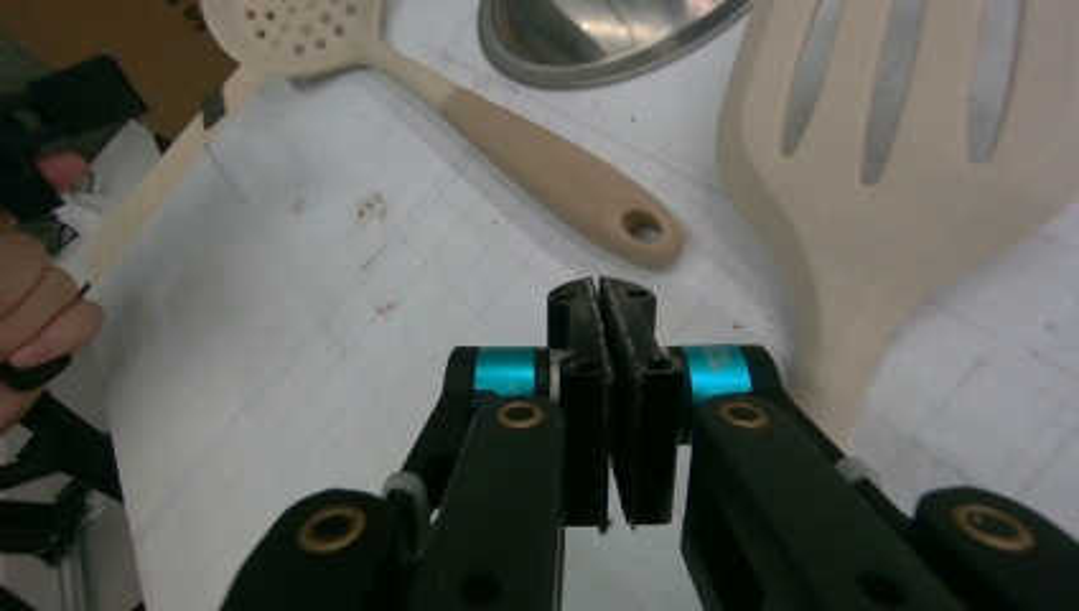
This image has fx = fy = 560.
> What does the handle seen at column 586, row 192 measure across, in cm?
2.1 cm
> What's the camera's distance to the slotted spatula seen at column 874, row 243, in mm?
125 mm
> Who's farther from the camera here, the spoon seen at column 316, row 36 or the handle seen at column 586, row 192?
The spoon
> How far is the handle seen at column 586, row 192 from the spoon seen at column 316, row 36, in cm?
22.9 cm
